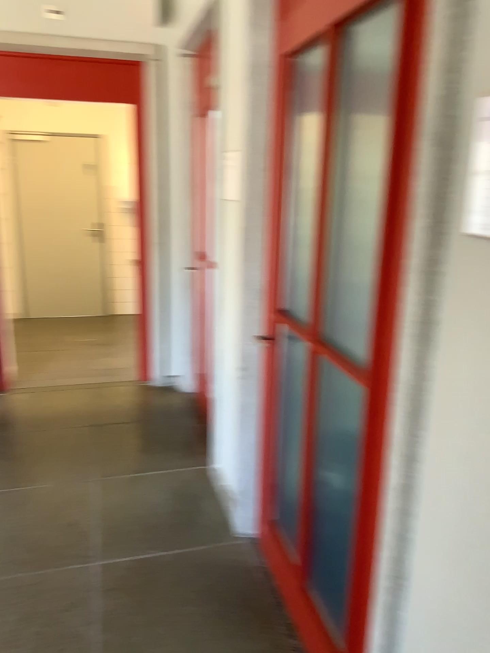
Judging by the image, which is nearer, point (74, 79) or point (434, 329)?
point (434, 329)

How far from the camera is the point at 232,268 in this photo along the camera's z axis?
2279mm

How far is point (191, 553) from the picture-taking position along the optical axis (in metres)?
2.33

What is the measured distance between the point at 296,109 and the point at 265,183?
1.11 ft

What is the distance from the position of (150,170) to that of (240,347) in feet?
6.99

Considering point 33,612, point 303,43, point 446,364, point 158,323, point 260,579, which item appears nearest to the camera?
point 446,364

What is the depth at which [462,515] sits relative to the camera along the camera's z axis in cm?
91

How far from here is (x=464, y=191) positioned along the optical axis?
2.85 feet

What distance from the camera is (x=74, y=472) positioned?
297cm

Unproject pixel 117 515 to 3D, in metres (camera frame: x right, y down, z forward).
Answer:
(-0.60, 0.94, 2.59)

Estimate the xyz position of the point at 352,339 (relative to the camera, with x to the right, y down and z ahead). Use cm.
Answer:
(54, 10, 272)

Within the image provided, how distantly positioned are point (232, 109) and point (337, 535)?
1635 millimetres

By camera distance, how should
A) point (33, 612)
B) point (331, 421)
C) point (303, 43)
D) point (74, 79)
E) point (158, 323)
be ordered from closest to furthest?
point (303, 43) < point (33, 612) < point (331, 421) < point (74, 79) < point (158, 323)

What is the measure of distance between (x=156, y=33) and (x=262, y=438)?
9.90 ft

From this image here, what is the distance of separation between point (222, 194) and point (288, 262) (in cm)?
47

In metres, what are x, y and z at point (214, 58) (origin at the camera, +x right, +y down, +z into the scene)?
(-0.16, -1.37, 2.86)

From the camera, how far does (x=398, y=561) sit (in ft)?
3.58

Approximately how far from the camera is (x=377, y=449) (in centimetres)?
114

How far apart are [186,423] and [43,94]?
2436mm

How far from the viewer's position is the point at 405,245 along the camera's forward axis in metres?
0.98

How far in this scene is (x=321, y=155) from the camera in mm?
1548

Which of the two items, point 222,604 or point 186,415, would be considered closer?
point 222,604

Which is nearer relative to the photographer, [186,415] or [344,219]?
[344,219]
